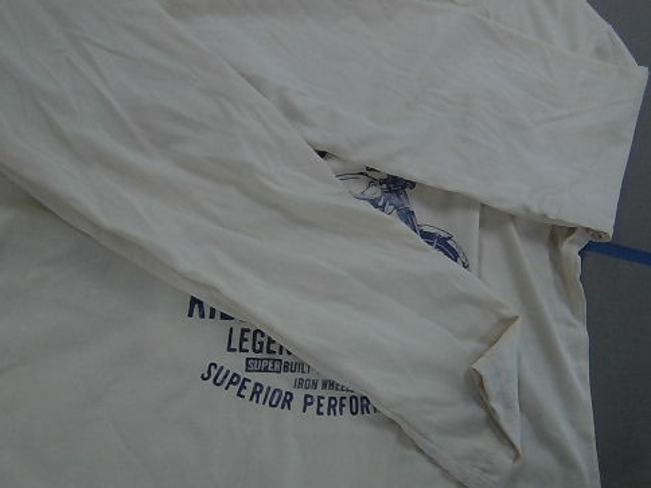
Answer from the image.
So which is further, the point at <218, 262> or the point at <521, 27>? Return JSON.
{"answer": "point at <521, 27>"}
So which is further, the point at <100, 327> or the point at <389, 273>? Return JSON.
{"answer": "point at <389, 273>"}
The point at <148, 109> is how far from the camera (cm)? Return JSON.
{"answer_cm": 34}
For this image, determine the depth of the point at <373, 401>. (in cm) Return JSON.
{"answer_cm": 34}
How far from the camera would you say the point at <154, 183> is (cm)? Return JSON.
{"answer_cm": 33}
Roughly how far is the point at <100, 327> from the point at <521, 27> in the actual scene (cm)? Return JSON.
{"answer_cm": 35}
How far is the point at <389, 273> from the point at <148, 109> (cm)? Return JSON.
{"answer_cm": 16}
